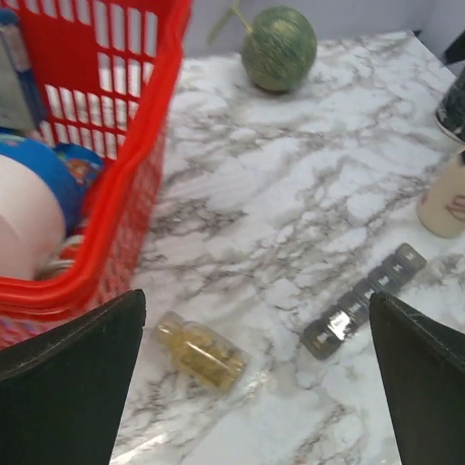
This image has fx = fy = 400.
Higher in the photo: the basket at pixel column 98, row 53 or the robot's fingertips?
the basket at pixel column 98, row 53

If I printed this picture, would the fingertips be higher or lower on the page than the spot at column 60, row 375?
higher

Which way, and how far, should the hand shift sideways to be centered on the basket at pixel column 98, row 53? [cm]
16.8 centimetres to the left

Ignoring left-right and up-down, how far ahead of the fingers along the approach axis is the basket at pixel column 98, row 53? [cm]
32.2 centimetres

